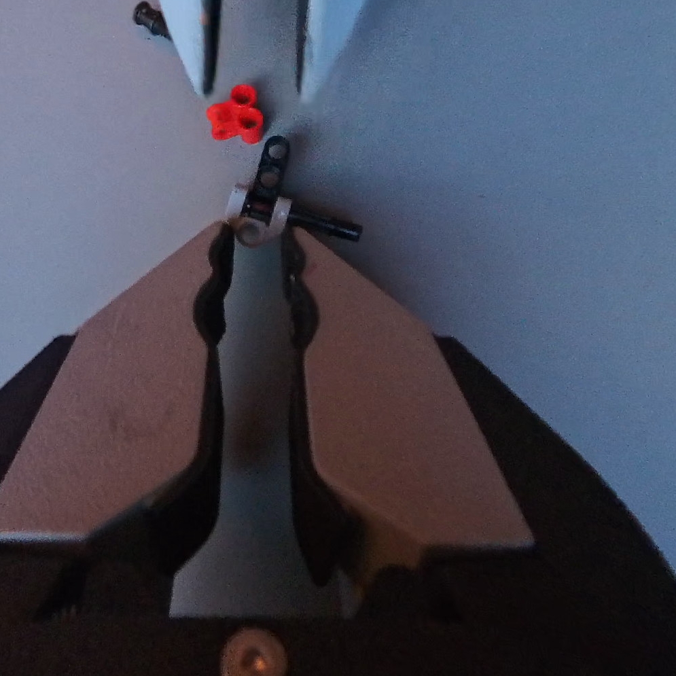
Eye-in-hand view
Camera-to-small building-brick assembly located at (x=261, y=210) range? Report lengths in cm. 14.1 centimeters.
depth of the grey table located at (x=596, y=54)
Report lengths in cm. 16.6 centimeters.
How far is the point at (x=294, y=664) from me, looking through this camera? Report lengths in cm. 5.3 centimeters.
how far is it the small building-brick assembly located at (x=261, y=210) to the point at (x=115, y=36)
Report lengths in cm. 8.2 centimeters.
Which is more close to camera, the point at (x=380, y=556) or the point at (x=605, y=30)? The point at (x=380, y=556).
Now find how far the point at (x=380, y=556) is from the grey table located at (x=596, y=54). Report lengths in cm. 16.1 centimeters.
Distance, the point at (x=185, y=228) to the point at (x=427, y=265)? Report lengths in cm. 6.9 centimeters.
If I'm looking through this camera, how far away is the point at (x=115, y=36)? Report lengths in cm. 15.8 centimeters.
